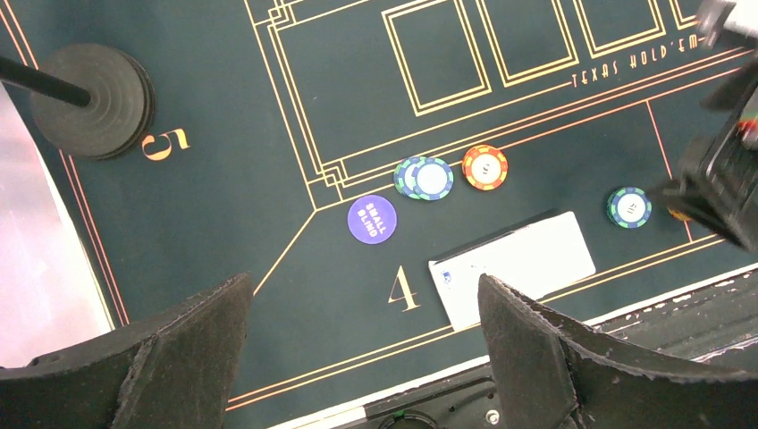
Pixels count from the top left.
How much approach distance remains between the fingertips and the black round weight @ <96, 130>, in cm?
21.8 cm.

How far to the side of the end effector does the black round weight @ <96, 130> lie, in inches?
10.3 in to the left.

